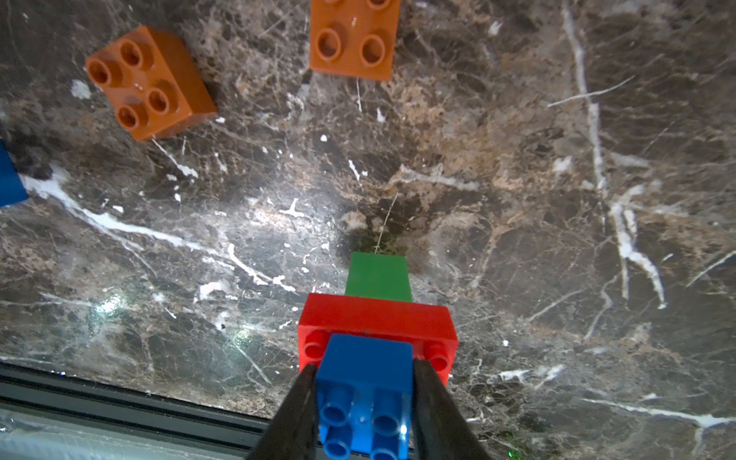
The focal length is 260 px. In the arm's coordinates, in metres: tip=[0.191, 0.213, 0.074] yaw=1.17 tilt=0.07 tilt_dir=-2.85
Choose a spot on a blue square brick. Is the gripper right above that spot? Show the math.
Blue square brick: pixel (364, 374)
Spot straight below the gripper: (369, 375)
Gap right in the image ~ -0.002 m
Gap up in the image ~ 0.009 m
Image right, in the arm's axes = (cos(yaw), sin(yaw)) = (cos(1.17), sin(1.17)) = (0.390, 0.921)
Image up, in the arm's axes = (-sin(yaw), cos(yaw)) = (-0.921, 0.390)
Move = gap right * image right + gap up * image up = -0.002 * (0.390, 0.921) + 0.009 * (-0.921, 0.390) = (-0.009, 0.002) m
Goal = tip + move = (0.191, 0.213) + (-0.009, 0.002) = (0.182, 0.215) m
Distance to move = sqrt((-0.009)**2 + 0.002**2) = 0.009 m
Lined up (within 0.02 m)? 0.009 < 0.02, so yes
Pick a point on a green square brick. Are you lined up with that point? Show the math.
Green square brick: pixel (379, 272)
Spot straight below the gripper: (369, 375)
Gap right in the image ~ 0.004 m
Gap up in the image ~ 0.009 m
Image right, in the arm's axes = (cos(yaw), sin(yaw)) = (cos(1.17), sin(1.17)) = (0.390, 0.921)
Image up, in the arm's axes = (-sin(yaw), cos(yaw)) = (-0.921, 0.390)
Move = gap right * image right + gap up * image up = 0.004 * (0.390, 0.921) + 0.009 * (-0.921, 0.390) = (-0.007, 0.007) m
Goal = tip + move = (0.191, 0.213) + (-0.007, 0.007) = (0.184, 0.220) m
Distance to move = sqrt((-0.007)**2 + 0.007**2) = 0.010 m
Lined up (within 0.02 m)? 0.010 < 0.02, so yes
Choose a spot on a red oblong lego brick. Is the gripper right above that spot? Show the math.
Red oblong lego brick: pixel (420, 324)
Spot straight below the gripper: (369, 375)
Gap right in the image ~ 0.021 m
Gap up in the image ~ 0.008 m
Image right, in the arm's axes = (cos(yaw), sin(yaw)) = (cos(1.17), sin(1.17)) = (0.390, 0.921)
Image up, in the arm's axes = (-sin(yaw), cos(yaw)) = (-0.921, 0.390)
Move = gap right * image right + gap up * image up = 0.021 * (0.390, 0.921) + 0.008 * (-0.921, 0.390) = (0.001, 0.022) m
Goal = tip + move = (0.191, 0.213) + (0.001, 0.022) = (0.192, 0.235) m
Distance to move = sqrt(0.001**2 + 0.022**2) = 0.022 m
Lined up (within 0.02 m)? 0.022 >= 0.02, so no
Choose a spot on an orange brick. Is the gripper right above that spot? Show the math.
Orange brick: pixel (142, 69)
Spot straight below the gripper: (369, 375)
Gap right in the image ~ -0.091 m
Gap up in the image ~ 0.097 m
Image right, in the arm's axes = (cos(yaw), sin(yaw)) = (cos(1.17), sin(1.17)) = (0.390, 0.921)
Image up, in the arm's axes = (-sin(yaw), cos(yaw)) = (-0.921, 0.390)
Move = gap right * image right + gap up * image up = -0.091 * (0.390, 0.921) + 0.097 * (-0.921, 0.390) = (-0.125, -0.046) m
Goal = tip + move = (0.191, 0.213) + (-0.125, -0.046) = (0.066, 0.167) m
Distance to move = sqrt((-0.125)**2 + (-0.046)**2) = 0.133 m
Lined up (within 0.02 m)? 0.133 >= 0.02, so no
